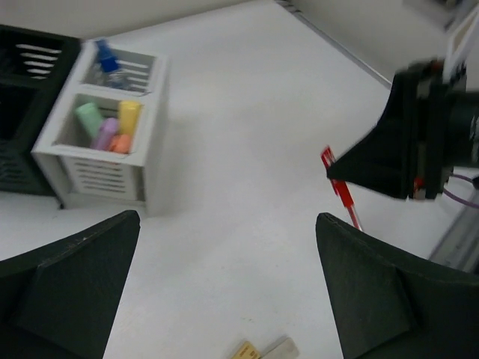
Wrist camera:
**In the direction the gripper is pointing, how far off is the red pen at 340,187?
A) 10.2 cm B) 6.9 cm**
A)

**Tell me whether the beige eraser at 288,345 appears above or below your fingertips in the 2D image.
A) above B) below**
B)

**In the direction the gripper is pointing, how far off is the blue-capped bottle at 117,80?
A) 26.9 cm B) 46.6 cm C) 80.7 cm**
A)

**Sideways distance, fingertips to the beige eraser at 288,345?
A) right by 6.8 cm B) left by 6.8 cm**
A)

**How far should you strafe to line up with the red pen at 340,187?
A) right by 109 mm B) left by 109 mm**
A)

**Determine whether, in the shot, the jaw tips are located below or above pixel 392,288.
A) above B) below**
A)

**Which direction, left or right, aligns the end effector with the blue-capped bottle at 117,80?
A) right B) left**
B)

